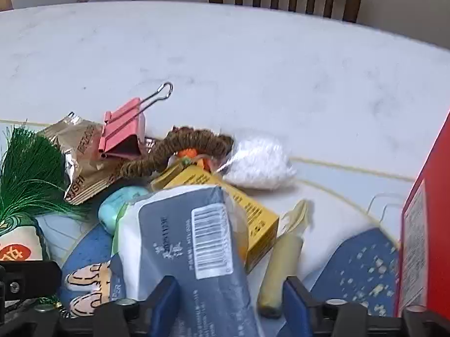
<question>I'm curious, is the white bag seen at x=259, y=160 narrower than 6 cm? Answer yes or no.</question>
<answer>Yes</answer>
<question>If the foil wrapper seen at x=80, y=160 stays put, which way does the white bag seen at x=259, y=160 go to reach it, right or left?</question>
<answer>Left</answer>
<question>Would a person carrying the grey-blue packet seen at x=200, y=262 over to the foil wrapper seen at x=80, y=160 have to move it toward the right or the left side of the photo?</question>
<answer>Left</answer>
<question>Quick one: is the grey-blue packet seen at x=200, y=262 farther from the lens than the foil wrapper seen at x=80, y=160, or closer?</question>
<answer>Closer</answer>
<question>In this photo, with respect to the pale stick seen at x=283, y=257, does the foil wrapper seen at x=80, y=160 appear left or right?</question>
<answer>Left</answer>
<question>For the white bag seen at x=259, y=160 to reach the grey-blue packet seen at x=200, y=262, which depth direction relative to the camera is needed: farther or closer?</question>
<answer>Closer</answer>
<question>Moving the white bag seen at x=259, y=160 toward the pale stick seen at x=283, y=257: up or down, as seen in the picture?</question>
<answer>Down</answer>
